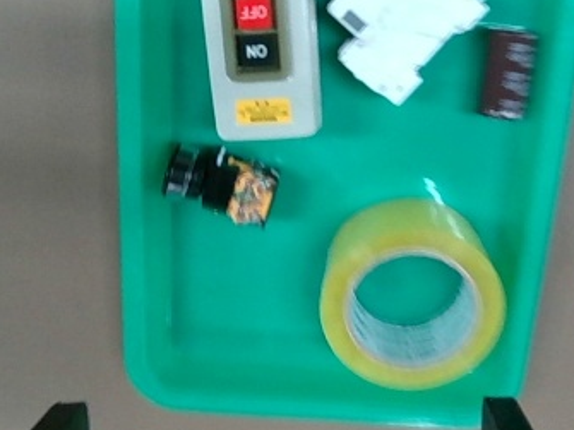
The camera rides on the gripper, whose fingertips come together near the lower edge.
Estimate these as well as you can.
**Question:** What's the distance from the claw tips to the yellow tape roll near (415, 355)? Answer in millimeters.
**Answer:** 267

**Question:** What is the lateral distance, with direction, from the gripper tips to the green tray near (220, 298)? Answer in millimeters.
**Answer:** left 65

**Question:** Tell me the along-axis distance from the gripper's tips to the green tray near (220, 298). Answer in millimeters.
**Answer:** 279

